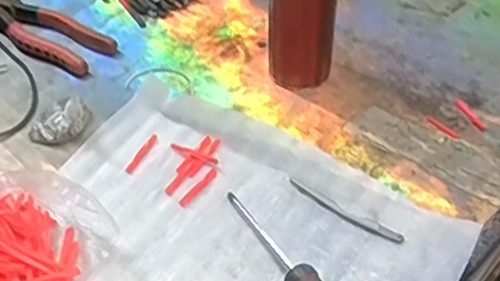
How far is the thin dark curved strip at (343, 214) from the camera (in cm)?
50.2
